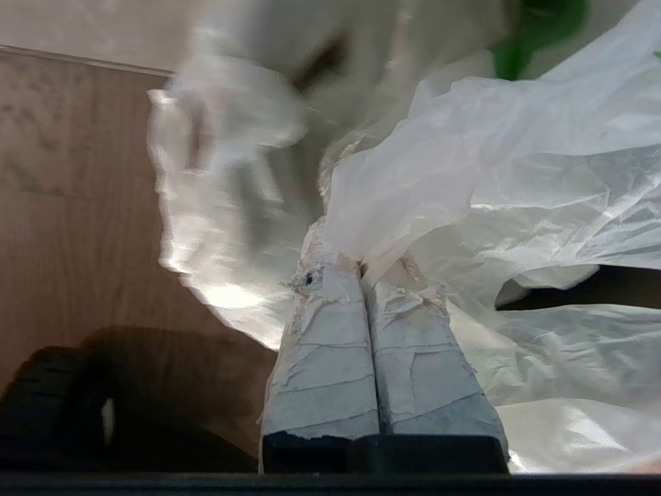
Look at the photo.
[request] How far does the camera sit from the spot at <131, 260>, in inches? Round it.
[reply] Roughly 18 inches.
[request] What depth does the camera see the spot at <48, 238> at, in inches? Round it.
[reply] Roughly 17 inches.
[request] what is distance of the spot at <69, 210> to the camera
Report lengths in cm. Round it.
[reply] Roughly 43 centimetres.
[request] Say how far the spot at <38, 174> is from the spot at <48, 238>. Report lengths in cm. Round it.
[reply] Roughly 6 centimetres.
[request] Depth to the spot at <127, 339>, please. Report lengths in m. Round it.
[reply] Roughly 0.48 metres.
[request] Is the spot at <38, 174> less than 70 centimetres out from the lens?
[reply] Yes.
